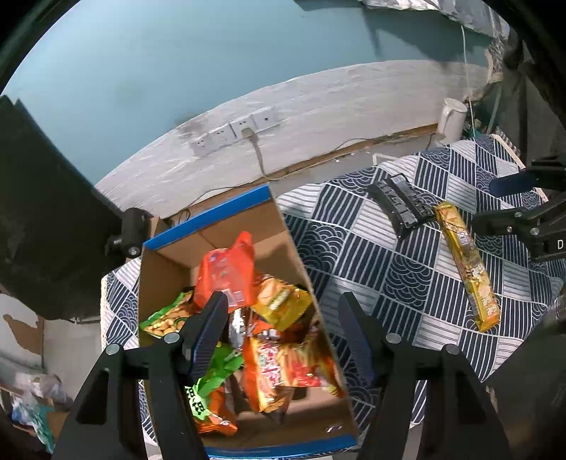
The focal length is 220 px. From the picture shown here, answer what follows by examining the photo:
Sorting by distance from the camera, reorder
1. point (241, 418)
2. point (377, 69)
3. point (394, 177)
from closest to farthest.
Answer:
point (241, 418), point (394, 177), point (377, 69)

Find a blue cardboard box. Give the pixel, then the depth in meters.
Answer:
[212, 213], 0.289 meters

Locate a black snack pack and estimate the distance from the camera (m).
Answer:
(399, 203), 0.301 m

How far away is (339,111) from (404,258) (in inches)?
27.52

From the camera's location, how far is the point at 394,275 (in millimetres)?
275

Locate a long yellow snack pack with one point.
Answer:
(466,272)

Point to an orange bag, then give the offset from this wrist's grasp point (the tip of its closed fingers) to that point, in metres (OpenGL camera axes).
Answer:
(226, 272), offset (-0.057, -0.001, -0.090)

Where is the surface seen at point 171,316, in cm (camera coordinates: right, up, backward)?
(-13.5, -9.6, -23.0)

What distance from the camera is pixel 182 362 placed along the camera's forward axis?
66mm

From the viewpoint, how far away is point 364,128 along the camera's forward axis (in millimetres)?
824

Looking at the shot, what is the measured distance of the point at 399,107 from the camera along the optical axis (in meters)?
0.738

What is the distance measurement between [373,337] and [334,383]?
11.3 centimetres

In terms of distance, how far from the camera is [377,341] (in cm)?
7.3

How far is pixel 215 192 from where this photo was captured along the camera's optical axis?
953mm

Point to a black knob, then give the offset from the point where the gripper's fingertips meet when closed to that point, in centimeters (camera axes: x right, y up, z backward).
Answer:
(131, 233), offset (-64.2, 5.6, -63.8)

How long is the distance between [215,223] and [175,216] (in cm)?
82.7

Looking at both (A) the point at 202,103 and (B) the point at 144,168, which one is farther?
(B) the point at 144,168

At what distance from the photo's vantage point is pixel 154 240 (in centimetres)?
29.9

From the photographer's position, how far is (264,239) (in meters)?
0.369

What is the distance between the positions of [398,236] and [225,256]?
0.834 feet

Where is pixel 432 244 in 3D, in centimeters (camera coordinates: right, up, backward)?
(24.2, -1.0, -28.7)

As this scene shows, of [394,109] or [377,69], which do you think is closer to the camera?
[377,69]

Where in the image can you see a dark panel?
[42, 198]
